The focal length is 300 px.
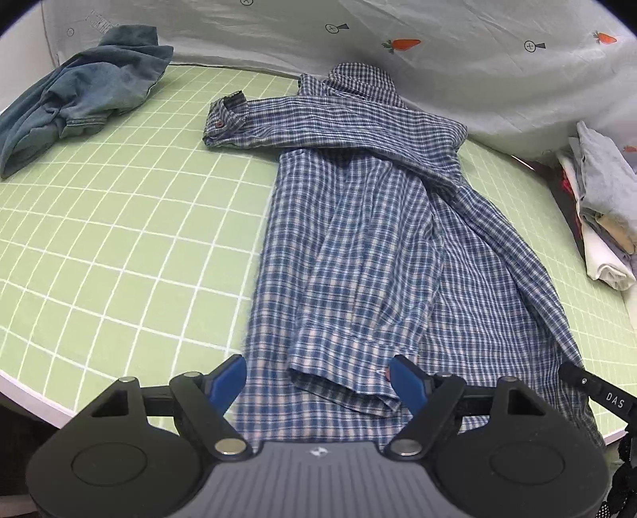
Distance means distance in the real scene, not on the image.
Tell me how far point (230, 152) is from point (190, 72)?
1.133 feet

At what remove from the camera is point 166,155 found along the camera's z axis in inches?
12.46

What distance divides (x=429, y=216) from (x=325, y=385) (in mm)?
222

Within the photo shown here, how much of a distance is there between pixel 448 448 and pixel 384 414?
0.17 metres

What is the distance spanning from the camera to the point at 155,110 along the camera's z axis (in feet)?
1.21

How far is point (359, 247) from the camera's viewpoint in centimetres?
26.5

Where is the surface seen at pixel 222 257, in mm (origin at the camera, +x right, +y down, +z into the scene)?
(-86, -28, 264)

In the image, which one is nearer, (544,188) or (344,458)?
(344,458)

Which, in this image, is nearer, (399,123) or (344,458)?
(344,458)

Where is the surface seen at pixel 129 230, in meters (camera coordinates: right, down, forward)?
(-0.188, -0.057, 0.253)

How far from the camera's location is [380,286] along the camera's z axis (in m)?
0.25

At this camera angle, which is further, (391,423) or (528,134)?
(528,134)

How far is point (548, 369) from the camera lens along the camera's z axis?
26.6 centimetres

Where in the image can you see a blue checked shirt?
(358, 239)

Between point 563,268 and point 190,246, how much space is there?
0.60 meters

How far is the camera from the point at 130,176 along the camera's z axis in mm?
288

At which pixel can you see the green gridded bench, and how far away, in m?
[120,239], 0.246 m

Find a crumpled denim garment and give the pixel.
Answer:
(80, 88)

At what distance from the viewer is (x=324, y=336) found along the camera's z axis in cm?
22.1

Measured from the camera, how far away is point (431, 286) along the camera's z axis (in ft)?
0.90
